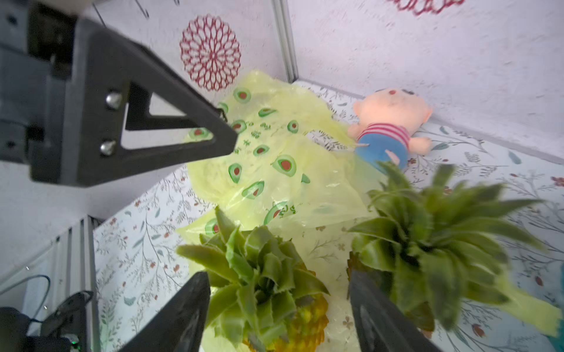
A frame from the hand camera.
the plush toy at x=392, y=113 left or right of hand:
right
remaining stroke from the jaw tips to the plush toy:
29.1 cm
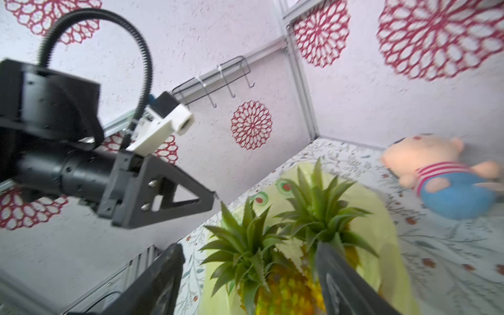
the plush doll left or right of hand:
right
remaining stroke from the jaw tips to the plush doll:
16.5 cm
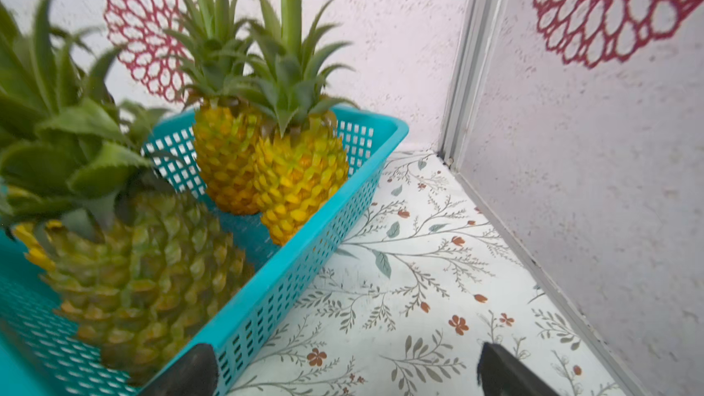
the pineapple at x=141, y=262 left or right of hand:
left
remaining stroke from the jaw tips to the blue basket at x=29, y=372:
1.0 cm
